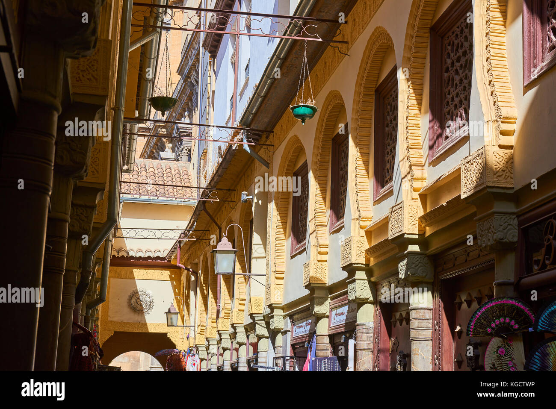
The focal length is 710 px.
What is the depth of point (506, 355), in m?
5.891
